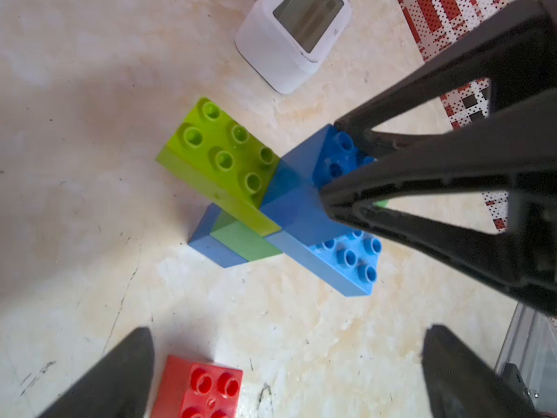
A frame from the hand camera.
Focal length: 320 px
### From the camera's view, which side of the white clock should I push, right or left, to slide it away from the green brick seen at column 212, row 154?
left

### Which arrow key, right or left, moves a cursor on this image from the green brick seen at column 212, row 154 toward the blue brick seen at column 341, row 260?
right

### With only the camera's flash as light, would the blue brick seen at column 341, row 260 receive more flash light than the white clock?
yes

